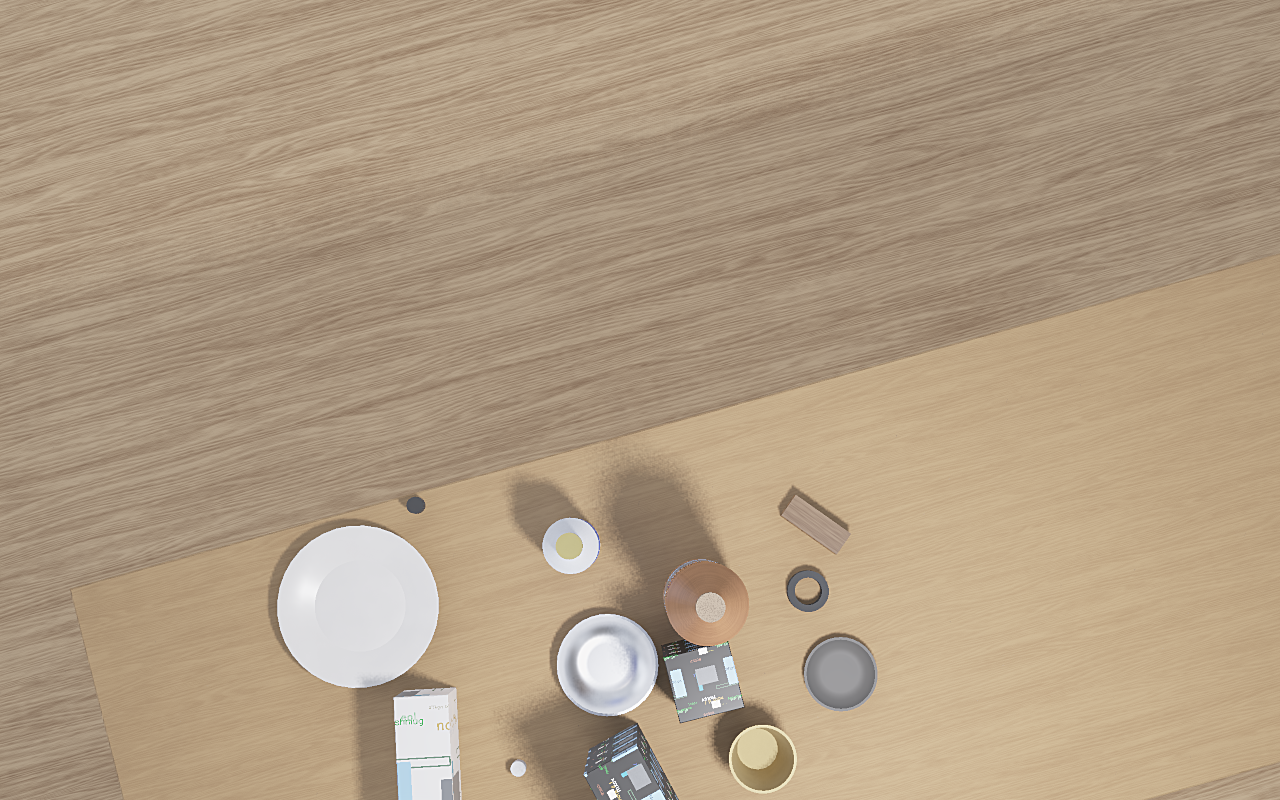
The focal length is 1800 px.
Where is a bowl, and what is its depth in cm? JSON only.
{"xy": [840, 674], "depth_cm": 211.9}
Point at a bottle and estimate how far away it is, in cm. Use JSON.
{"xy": [705, 602], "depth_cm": 181.9}
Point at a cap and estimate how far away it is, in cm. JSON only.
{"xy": [415, 505], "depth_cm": 211.4}
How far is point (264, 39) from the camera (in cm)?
313.8
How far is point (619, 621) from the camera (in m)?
2.109
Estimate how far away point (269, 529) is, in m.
3.078
